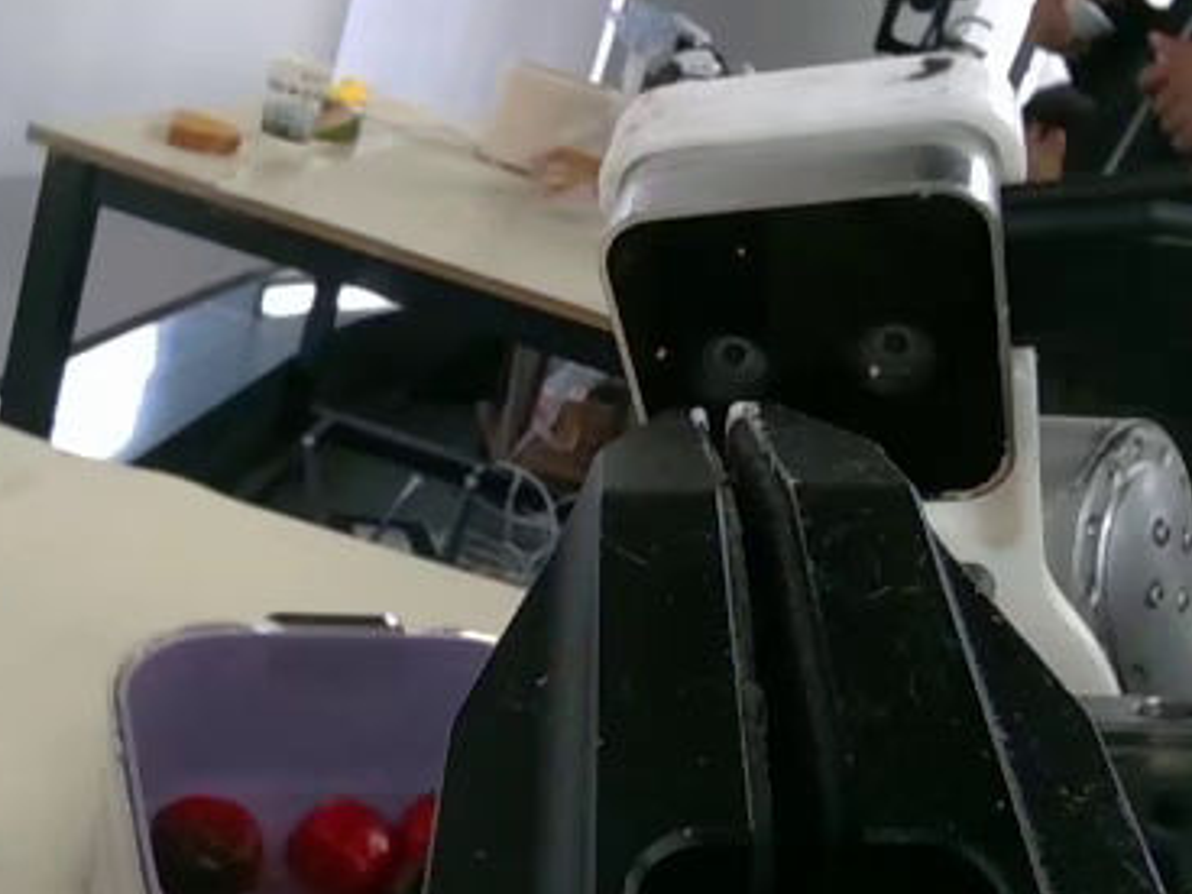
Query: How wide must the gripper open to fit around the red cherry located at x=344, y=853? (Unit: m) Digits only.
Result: 0.029
